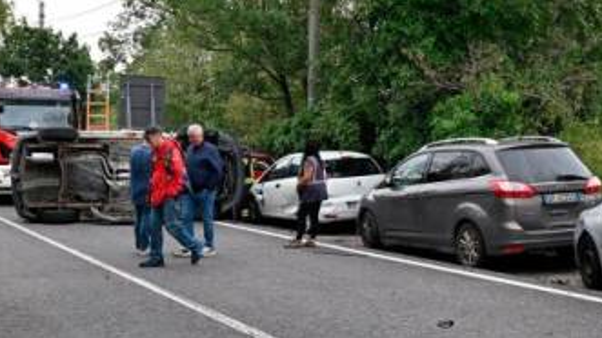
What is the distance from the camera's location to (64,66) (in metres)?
56.0

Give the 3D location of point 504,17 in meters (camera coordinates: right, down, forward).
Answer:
(3.92, -2.92, 19.56)

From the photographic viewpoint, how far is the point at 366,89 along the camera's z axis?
2124 centimetres

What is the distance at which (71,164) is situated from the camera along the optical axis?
20.3m

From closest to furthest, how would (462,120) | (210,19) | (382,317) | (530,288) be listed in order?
(382,317) → (530,288) → (462,120) → (210,19)

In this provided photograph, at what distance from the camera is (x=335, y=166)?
1792cm

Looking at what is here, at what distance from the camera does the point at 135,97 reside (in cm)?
2981

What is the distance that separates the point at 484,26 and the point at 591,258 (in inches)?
398

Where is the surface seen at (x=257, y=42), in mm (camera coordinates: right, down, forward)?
(-1087, -3180, 25869)

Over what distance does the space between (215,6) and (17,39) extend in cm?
3474

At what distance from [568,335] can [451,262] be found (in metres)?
5.28

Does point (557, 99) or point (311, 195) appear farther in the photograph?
point (557, 99)

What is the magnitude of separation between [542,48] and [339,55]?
477 centimetres

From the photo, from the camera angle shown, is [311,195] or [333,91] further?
[333,91]

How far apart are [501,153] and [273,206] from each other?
7568 mm

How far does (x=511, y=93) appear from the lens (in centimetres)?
1773

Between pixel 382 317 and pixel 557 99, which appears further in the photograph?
pixel 557 99

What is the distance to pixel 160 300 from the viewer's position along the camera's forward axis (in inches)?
399

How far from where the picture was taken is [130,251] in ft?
48.4

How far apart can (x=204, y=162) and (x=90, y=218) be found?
7270mm

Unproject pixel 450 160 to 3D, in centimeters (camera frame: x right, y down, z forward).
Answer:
(196, -11, 1336)

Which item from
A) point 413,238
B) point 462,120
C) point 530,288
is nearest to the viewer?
point 530,288

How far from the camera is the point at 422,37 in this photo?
65.1ft
